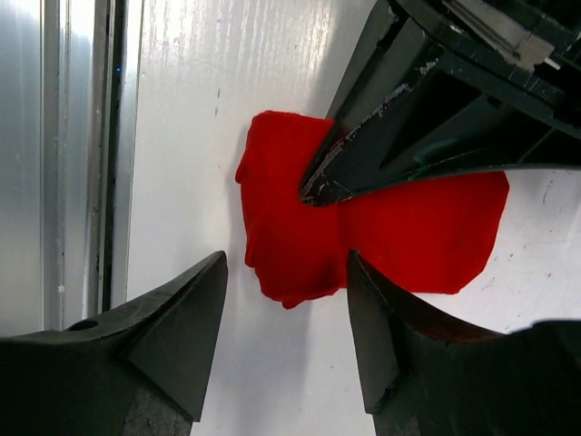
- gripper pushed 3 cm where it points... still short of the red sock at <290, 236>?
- No
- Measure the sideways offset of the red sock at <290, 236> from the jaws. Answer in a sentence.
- Measured sideways from the fingers, the position of the red sock at <290, 236> is 0.2 cm right.
